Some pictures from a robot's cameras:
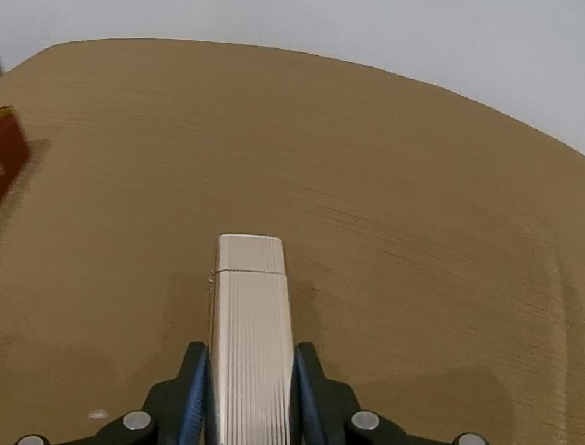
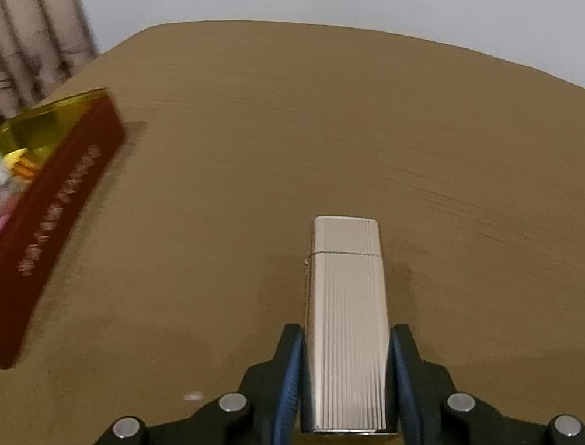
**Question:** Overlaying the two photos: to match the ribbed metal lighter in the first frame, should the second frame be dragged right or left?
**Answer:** Left

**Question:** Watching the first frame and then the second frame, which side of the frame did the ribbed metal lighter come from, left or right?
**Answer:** Left

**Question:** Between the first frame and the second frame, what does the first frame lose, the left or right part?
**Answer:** Left

